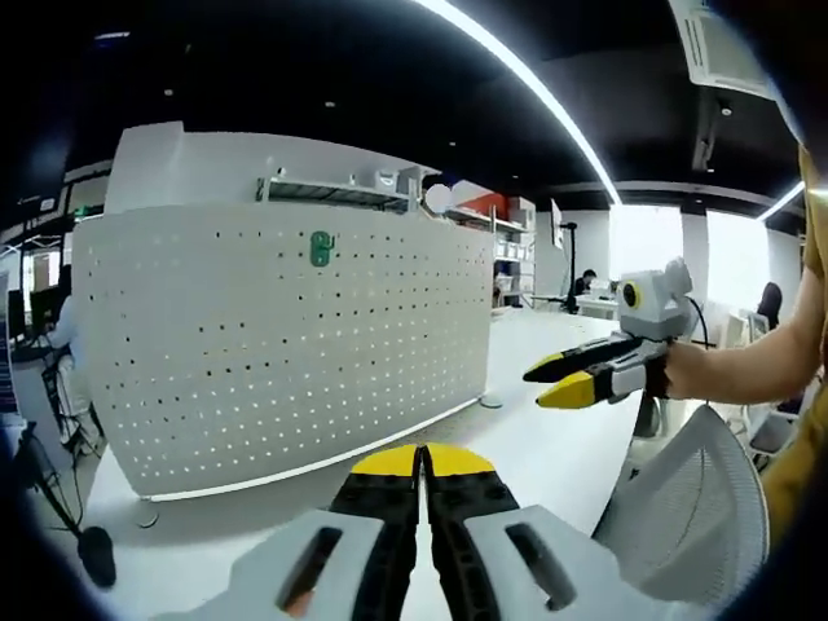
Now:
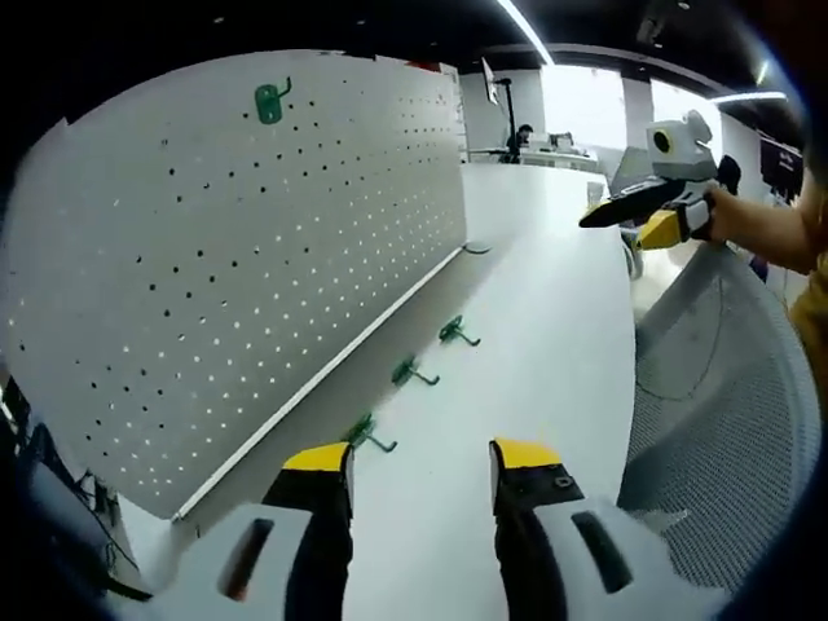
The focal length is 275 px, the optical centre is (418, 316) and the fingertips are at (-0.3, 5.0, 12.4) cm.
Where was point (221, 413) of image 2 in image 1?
[221, 456]
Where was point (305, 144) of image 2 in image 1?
[345, 289]
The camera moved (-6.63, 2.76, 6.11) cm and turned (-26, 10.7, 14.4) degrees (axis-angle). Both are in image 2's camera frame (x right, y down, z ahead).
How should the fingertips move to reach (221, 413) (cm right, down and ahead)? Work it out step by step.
Match in image 1: (221, 456)
Lens distortion: too large to triangulate
Depth by eye ≈ 21.3 cm
Right of the camera ≈ -19.9 cm
Down from the camera ≈ 9.8 cm
Offset = (right, down, depth) − fingertips = (-19.9, 9.8, 21.3) − (-0.3, 5.0, 12.4) = (-19.6, 4.8, 8.9) cm
Would the fingertips close on that exact spot? no
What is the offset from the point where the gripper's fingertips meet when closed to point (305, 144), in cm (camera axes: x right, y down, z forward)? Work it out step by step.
Match in image 1: (345, 289)
Lens distortion: too large to triangulate
Depth by eye ≈ 22.0 cm
Right of the camera ≈ -11.3 cm
Down from the camera ≈ -17.4 cm
Offset = (right, down, depth) − fingertips = (-11.3, -17.4, 22.0) − (-0.3, 5.0, 12.4) = (-11.0, -22.4, 9.6) cm
Would the fingertips close on that exact spot? no
